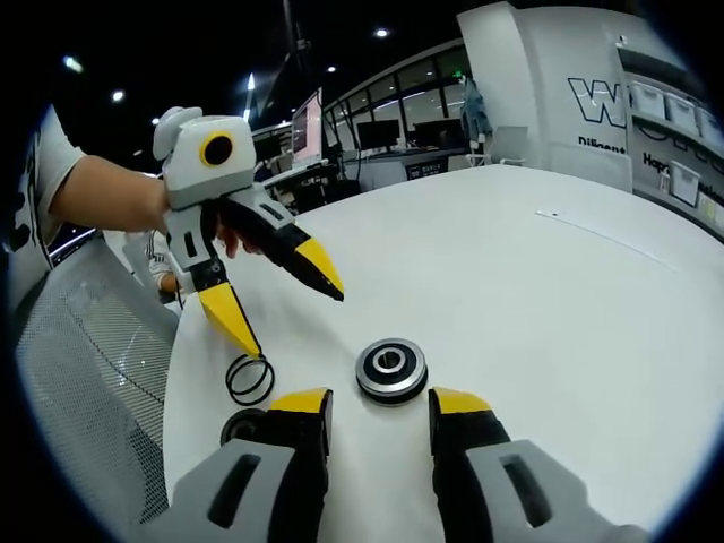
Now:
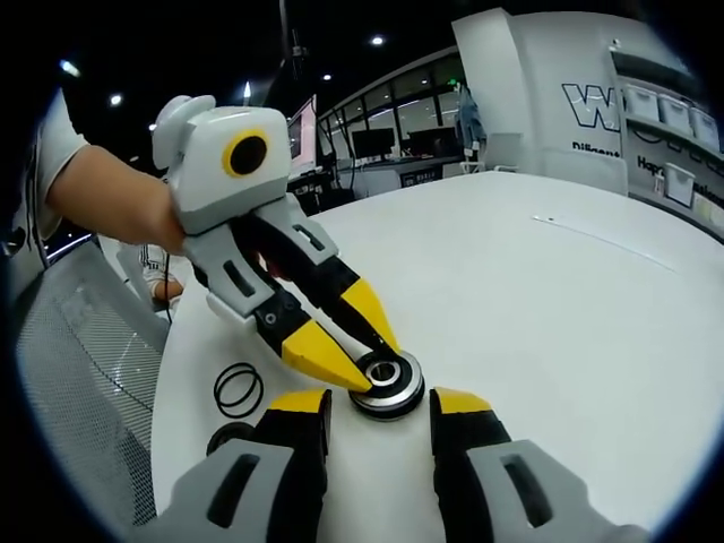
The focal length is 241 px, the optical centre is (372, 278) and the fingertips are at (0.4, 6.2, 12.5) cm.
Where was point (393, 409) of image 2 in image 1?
[398, 394]
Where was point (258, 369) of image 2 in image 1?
[269, 358]
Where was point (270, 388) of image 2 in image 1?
[281, 376]
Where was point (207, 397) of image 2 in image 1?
[219, 386]
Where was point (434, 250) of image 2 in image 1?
[438, 243]
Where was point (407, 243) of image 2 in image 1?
[411, 236]
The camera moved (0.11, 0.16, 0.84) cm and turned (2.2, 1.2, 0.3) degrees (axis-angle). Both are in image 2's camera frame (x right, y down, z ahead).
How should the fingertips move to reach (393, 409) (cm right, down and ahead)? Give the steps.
In image 1: (398, 394)
Lens distortion: too large to triangulate
Estimated depth ≈ 10.9 cm
Right of the camera ≈ 1.1 cm
Down from the camera ≈ 6.6 cm
From the fingertips = (right, down, depth) - fingertips = (1.1, 6.6, 10.9) - (0.4, 6.2, 12.5) = (0.7, 0.4, -1.6) cm
Between the fingers? yes
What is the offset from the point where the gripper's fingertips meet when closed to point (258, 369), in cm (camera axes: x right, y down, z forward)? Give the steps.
In image 1: (269, 358)
Lens distortion: too large to triangulate
Estimated depth ≈ 16.3 cm
Right of the camera ≈ -8.9 cm
Down from the camera ≈ 7.1 cm
From the fingertips = (right, down, depth) - fingertips = (-8.9, 7.1, 16.3) - (0.4, 6.2, 12.5) = (-9.3, 0.9, 3.8) cm
Between the fingers? no
